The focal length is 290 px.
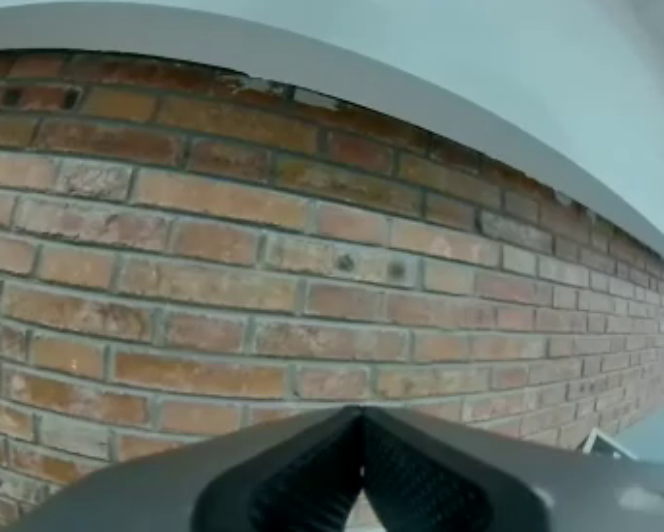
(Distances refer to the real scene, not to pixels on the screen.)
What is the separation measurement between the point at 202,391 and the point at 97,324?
0.520ft

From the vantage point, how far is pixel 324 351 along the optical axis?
393 mm

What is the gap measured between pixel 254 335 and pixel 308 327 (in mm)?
72

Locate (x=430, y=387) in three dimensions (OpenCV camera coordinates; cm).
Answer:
(16.0, 20.2, 43.5)

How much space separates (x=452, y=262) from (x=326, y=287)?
22.0 cm

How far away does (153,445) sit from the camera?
321 millimetres

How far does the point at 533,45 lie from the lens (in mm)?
376

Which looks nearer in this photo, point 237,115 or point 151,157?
point 151,157

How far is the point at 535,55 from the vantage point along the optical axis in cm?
37.4

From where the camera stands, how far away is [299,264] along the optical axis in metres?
0.390

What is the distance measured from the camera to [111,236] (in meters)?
0.325

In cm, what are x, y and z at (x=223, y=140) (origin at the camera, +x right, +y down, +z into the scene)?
(-14.8, -17.0, 36.9)

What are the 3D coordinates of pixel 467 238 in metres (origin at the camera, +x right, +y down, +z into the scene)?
(0.235, -0.048, 0.470)

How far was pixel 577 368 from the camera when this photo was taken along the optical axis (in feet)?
1.820

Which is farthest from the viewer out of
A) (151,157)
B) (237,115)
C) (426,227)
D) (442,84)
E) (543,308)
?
(543,308)

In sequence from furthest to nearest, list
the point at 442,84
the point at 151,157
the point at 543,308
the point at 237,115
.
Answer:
the point at 543,308, the point at 237,115, the point at 151,157, the point at 442,84

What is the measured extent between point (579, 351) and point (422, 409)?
486 mm

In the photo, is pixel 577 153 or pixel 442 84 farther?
pixel 577 153

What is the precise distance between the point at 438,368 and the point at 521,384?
22.9cm

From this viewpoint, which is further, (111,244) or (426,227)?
(426,227)

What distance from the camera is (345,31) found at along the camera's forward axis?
27.4 cm

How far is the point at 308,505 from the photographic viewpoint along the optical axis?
0.233 feet
